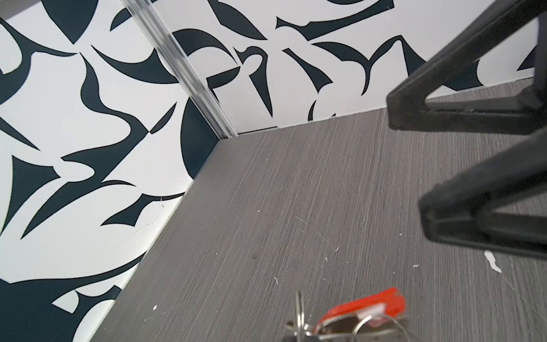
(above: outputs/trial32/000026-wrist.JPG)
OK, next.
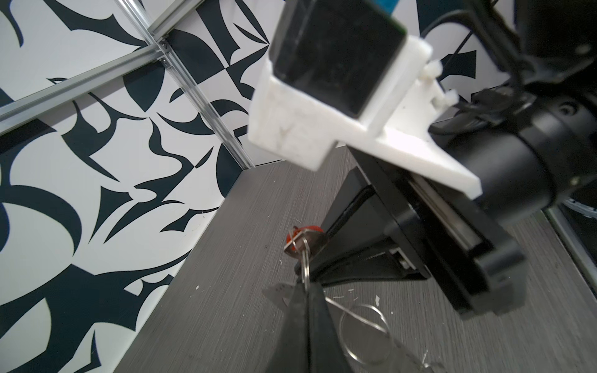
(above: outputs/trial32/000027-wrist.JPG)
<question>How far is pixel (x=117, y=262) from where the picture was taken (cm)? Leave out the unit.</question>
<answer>46.2</answer>
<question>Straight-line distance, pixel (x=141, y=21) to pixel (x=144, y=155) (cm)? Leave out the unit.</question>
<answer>34.7</answer>
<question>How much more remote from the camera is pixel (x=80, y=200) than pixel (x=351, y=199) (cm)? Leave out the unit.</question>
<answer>31.0</answer>
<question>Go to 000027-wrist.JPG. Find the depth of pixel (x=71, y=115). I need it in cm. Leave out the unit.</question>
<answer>43.8</answer>
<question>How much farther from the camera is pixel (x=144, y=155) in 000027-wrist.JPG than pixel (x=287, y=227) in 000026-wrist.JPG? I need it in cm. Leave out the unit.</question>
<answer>9.7</answer>
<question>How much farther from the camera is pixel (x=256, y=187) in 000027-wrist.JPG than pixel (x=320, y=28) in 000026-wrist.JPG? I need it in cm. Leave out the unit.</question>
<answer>8.8</answer>
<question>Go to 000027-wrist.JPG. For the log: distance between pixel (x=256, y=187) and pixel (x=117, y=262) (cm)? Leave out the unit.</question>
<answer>36.3</answer>
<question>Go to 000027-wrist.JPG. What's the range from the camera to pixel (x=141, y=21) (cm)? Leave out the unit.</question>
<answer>56.8</answer>
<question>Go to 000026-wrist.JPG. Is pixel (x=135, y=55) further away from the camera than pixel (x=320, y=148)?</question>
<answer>Yes</answer>
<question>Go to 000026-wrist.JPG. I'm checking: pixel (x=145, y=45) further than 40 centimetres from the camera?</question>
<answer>Yes</answer>
